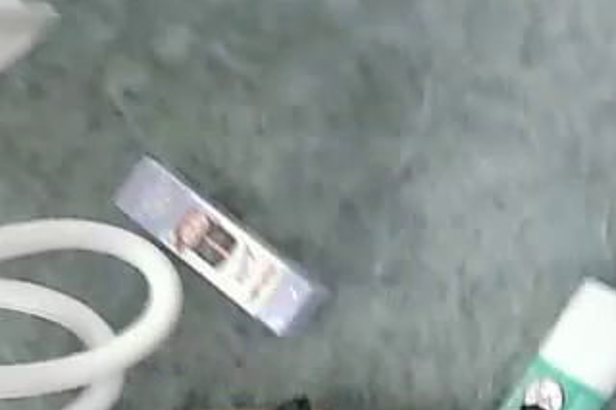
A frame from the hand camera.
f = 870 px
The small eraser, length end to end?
approximately 6.5 cm
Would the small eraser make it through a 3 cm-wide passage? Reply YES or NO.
YES
